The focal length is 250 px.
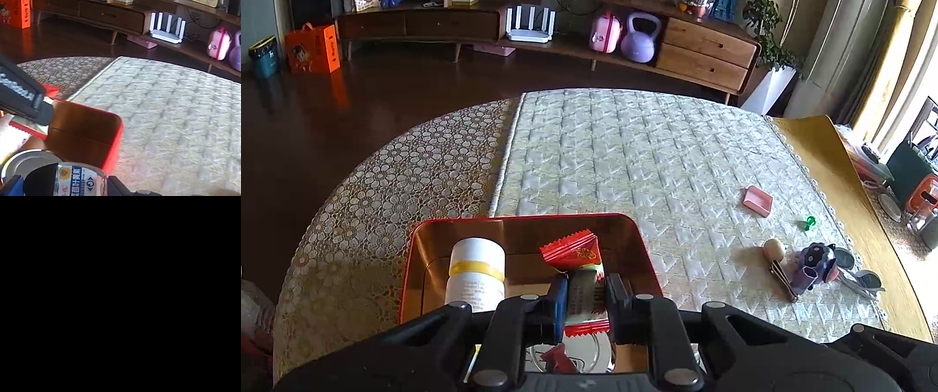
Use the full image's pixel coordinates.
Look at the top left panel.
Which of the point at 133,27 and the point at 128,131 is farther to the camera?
the point at 133,27

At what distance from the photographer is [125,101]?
1.478ft

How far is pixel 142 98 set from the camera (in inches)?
18.39

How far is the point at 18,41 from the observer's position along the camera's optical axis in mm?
1917

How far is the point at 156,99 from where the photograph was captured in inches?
18.65

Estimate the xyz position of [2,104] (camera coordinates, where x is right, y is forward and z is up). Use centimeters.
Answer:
(-5.1, 9.9, -0.2)

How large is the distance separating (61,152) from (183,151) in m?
0.178

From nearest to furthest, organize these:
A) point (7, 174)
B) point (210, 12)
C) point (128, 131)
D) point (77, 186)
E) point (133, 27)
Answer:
point (77, 186) → point (7, 174) → point (128, 131) → point (210, 12) → point (133, 27)

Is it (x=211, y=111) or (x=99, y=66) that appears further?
(x=99, y=66)

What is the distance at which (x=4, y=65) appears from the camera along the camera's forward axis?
0.303 ft

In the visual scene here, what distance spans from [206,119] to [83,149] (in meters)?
0.240

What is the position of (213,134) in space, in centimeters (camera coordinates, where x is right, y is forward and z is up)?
(16.3, 40.8, -5.8)

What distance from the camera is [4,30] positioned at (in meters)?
2.129

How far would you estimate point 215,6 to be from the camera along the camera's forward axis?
1.681 m

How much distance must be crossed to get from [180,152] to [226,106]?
0.199 meters

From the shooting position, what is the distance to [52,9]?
211.3cm

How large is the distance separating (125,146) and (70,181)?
237 millimetres
